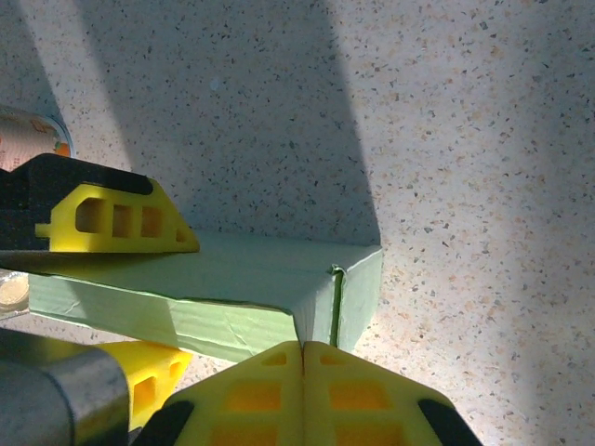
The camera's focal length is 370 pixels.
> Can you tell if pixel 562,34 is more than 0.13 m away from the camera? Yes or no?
Yes.
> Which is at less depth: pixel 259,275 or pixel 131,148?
pixel 259,275
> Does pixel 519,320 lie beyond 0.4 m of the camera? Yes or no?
No.
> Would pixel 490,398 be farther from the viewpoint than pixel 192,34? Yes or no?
No.
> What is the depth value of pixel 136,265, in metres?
0.134
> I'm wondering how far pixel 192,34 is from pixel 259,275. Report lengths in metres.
0.207
